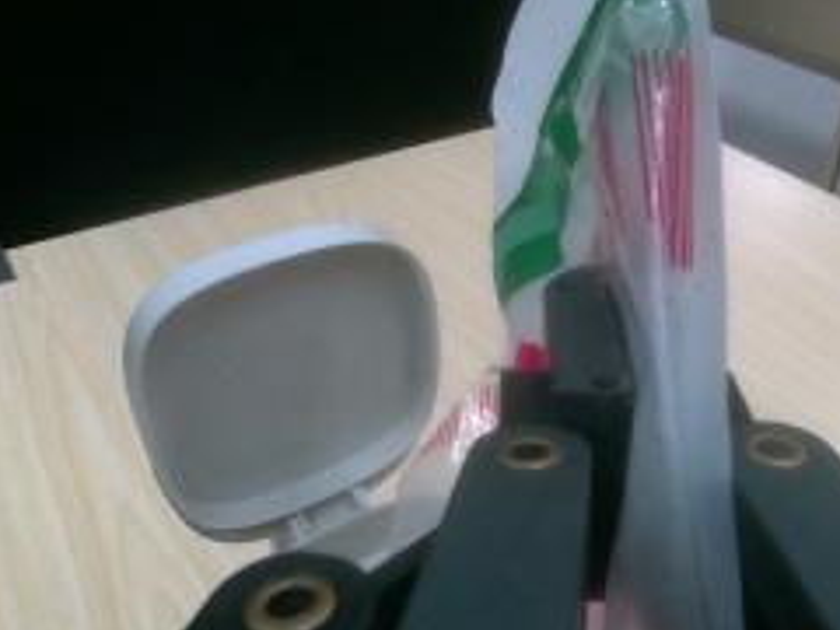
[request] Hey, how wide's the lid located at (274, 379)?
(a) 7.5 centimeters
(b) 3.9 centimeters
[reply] (a)
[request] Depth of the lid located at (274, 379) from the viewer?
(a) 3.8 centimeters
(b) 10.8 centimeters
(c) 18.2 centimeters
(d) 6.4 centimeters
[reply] (c)
